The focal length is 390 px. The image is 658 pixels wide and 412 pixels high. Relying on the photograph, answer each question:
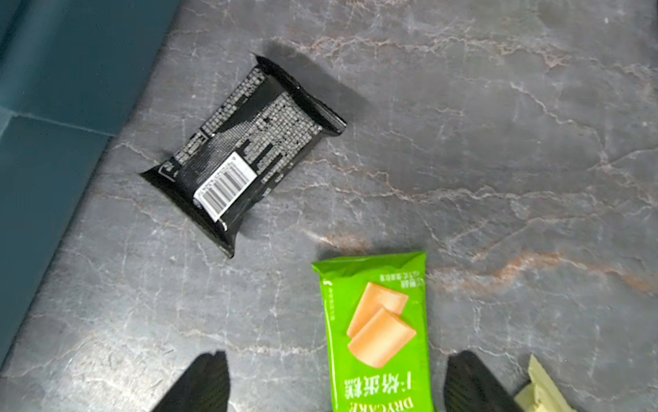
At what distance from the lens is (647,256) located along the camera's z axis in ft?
0.619

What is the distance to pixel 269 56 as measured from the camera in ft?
0.606

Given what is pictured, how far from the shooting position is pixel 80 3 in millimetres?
122

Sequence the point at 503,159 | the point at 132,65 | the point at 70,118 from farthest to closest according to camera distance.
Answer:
the point at 503,159 → the point at 132,65 → the point at 70,118

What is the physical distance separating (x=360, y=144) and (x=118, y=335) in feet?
0.458

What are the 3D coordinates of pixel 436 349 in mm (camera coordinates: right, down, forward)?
(51, 61, 192)

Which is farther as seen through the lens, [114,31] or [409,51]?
[409,51]

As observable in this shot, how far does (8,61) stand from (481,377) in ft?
0.486

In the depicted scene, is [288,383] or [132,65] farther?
[288,383]

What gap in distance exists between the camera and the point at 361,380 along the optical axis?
18.0cm

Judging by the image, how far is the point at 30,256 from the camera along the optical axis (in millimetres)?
170

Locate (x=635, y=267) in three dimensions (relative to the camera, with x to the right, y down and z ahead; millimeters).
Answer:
(148, 26, 189)

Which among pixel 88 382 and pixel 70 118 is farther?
pixel 88 382

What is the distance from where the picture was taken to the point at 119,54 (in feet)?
0.507

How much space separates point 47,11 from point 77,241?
107 mm

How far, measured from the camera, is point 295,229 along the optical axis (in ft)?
0.620

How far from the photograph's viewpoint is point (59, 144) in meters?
0.154

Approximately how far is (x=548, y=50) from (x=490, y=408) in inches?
6.74

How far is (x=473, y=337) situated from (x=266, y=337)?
9.7 centimetres

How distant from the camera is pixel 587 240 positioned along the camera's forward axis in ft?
0.618

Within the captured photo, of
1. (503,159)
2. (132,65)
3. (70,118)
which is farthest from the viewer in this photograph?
(503,159)

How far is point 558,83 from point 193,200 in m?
0.183

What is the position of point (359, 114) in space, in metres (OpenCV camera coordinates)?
(0.015, -0.043, 0.186)
